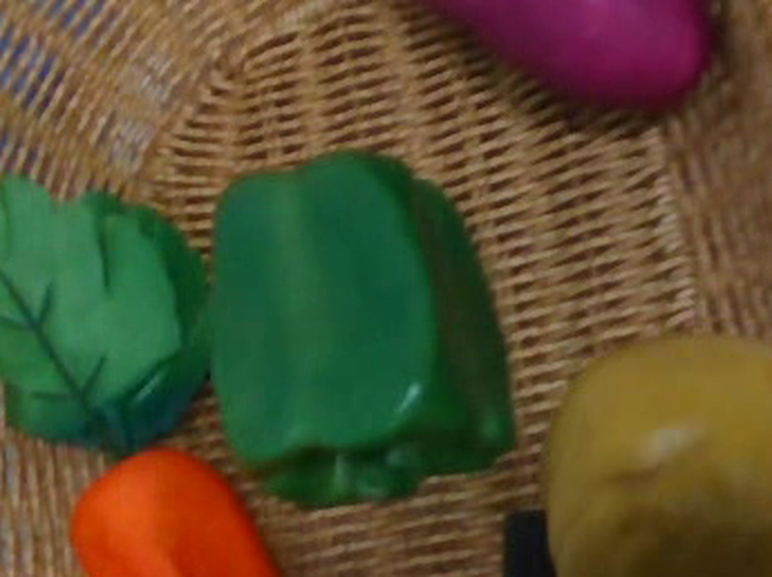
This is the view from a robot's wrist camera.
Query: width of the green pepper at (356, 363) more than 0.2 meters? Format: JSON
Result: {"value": false}
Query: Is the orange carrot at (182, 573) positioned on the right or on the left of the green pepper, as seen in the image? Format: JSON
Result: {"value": "left"}
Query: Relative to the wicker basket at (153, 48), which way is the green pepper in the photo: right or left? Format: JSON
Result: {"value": "right"}
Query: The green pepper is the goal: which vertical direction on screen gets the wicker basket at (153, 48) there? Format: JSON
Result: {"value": "down"}
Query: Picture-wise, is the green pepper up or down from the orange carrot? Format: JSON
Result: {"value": "up"}
